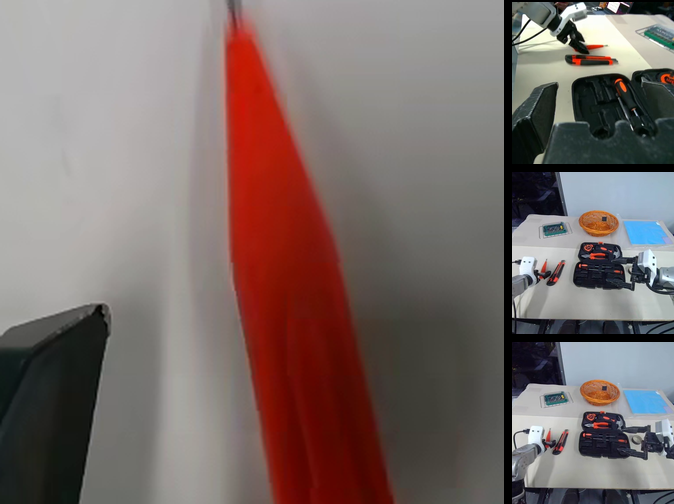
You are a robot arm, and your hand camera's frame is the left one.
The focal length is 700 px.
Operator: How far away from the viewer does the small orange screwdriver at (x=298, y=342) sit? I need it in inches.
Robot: 3.9 inches
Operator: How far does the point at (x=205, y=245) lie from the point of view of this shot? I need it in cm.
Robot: 11.2 centimetres
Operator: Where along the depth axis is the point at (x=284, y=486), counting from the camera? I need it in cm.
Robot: 9.4 centimetres
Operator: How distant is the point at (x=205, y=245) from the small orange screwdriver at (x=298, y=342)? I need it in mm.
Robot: 24 millimetres
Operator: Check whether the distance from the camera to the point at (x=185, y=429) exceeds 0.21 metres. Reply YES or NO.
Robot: NO
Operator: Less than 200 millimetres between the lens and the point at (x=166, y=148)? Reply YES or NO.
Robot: YES
